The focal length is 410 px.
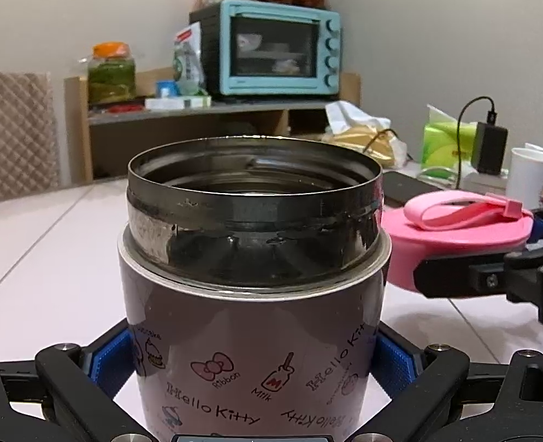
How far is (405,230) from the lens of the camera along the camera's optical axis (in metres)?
0.184

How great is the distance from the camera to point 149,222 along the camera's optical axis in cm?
9.2

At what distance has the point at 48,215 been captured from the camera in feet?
1.402

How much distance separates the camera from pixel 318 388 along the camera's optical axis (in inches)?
3.87

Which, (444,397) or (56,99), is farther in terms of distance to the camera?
(56,99)

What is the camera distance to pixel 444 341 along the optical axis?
24.1cm

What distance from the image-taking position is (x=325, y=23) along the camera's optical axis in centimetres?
121.4

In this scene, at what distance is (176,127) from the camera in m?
1.243

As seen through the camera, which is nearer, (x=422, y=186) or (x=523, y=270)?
(x=523, y=270)

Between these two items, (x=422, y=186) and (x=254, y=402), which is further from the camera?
(x=422, y=186)

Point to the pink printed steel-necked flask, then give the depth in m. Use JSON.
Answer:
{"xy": [251, 303], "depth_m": 0.086}

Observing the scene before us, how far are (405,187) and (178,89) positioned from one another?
0.918 meters

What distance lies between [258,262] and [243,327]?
15mm

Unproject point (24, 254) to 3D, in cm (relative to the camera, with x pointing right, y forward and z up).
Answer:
(-22.9, 33.2, -3.1)

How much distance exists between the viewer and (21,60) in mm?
1009

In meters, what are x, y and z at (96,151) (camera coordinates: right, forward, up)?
(-0.494, 1.082, 0.200)

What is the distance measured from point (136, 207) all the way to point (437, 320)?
0.780ft

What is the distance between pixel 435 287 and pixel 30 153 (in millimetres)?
1126
